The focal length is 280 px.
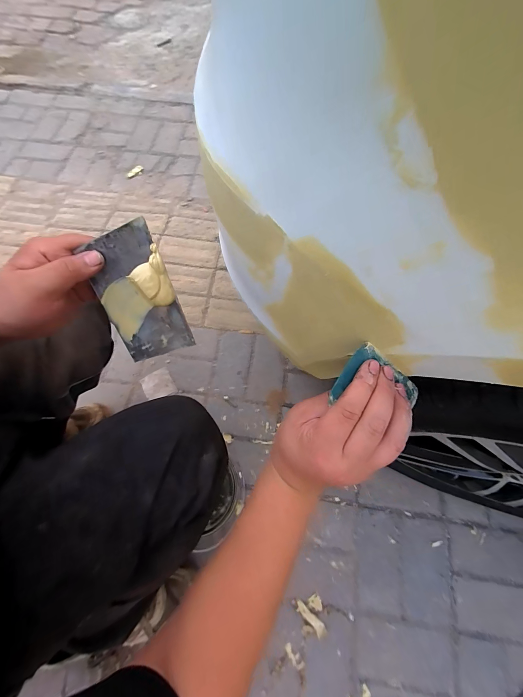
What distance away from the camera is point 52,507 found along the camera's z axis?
11.24 inches

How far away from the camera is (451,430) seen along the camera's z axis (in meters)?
0.327

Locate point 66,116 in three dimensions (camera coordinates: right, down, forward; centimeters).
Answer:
(-84.1, -100.0, 122.5)

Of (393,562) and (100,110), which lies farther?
(100,110)

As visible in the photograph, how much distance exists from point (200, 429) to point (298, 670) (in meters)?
0.565

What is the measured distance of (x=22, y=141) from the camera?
116.7cm

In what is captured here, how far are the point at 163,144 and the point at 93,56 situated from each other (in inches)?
31.97

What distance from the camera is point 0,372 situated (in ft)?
1.255

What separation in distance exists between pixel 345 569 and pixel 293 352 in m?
0.543

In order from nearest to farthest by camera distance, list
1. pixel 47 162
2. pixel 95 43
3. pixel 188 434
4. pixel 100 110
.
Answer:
pixel 188 434, pixel 47 162, pixel 100 110, pixel 95 43

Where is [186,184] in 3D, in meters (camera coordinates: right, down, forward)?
(-0.283, -0.622, 1.077)

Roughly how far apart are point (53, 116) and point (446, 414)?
5.757 ft

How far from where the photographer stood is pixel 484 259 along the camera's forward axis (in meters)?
0.142

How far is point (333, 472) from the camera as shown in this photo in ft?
0.742

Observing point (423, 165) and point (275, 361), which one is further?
point (275, 361)

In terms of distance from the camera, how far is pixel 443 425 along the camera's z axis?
0.321 meters

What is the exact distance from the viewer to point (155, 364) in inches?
31.35

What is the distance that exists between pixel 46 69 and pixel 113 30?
47.5 cm

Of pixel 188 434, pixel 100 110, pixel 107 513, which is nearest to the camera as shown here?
pixel 107 513

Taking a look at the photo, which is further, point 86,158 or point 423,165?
point 86,158

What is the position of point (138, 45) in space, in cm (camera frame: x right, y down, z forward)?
(-63.5, -156.9, 147.0)

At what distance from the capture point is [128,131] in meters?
1.197

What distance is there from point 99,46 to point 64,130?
2.430ft
